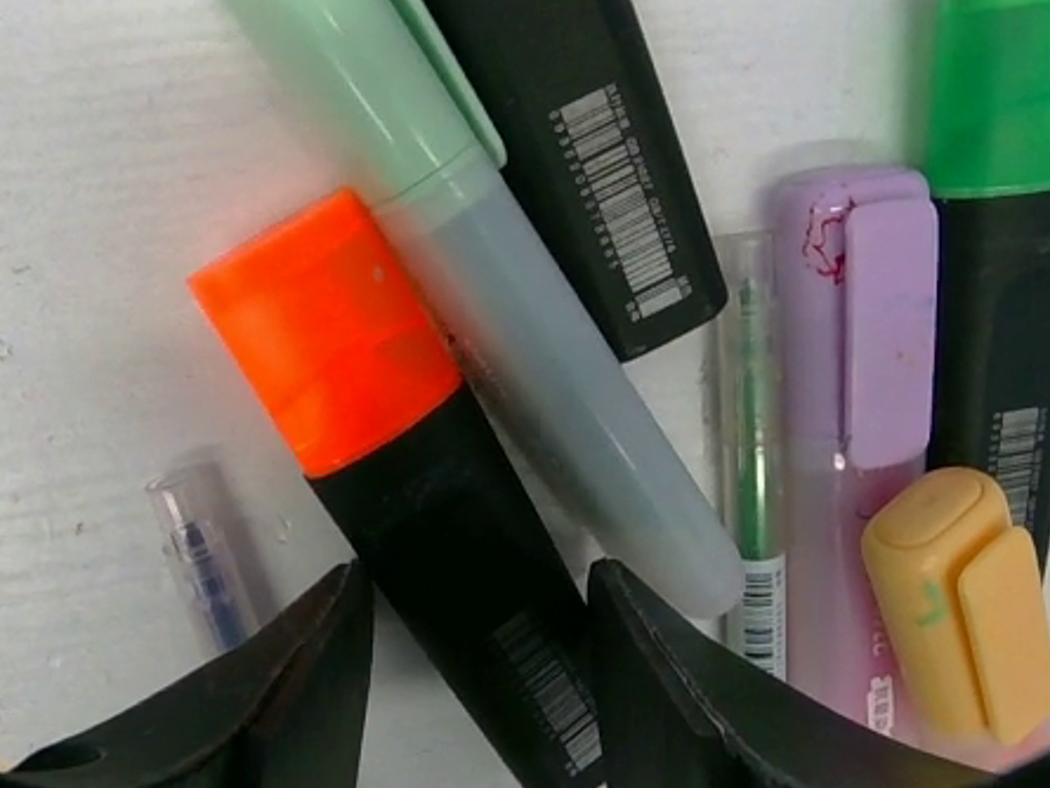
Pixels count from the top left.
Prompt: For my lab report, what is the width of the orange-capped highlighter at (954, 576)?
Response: 2.3 centimeters

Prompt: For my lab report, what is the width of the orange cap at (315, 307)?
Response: 2.5 centimeters

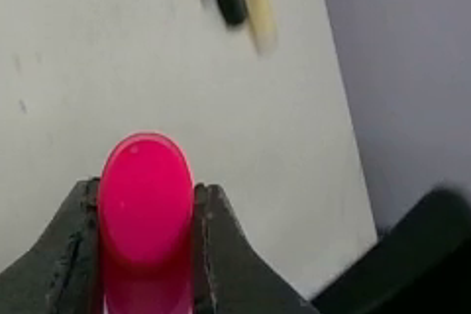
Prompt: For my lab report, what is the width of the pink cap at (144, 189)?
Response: 1.5 centimeters

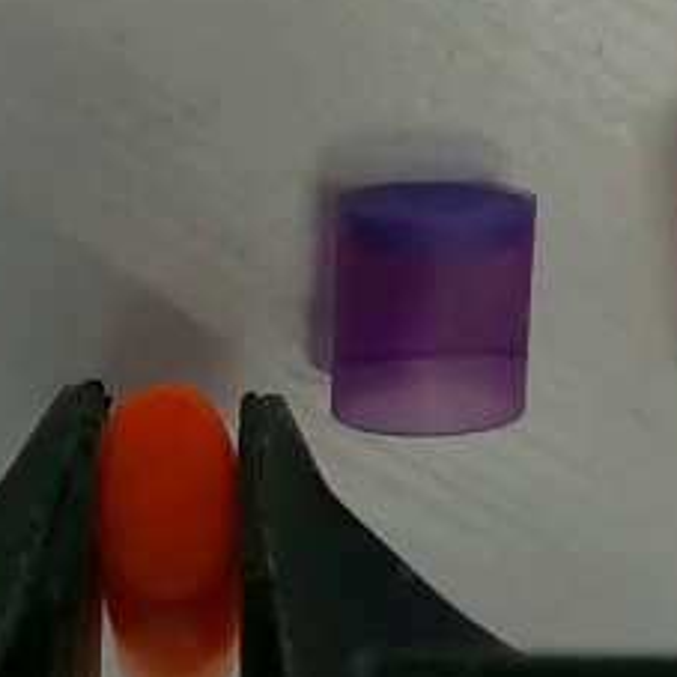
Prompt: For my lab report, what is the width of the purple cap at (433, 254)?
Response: 2.5 centimeters

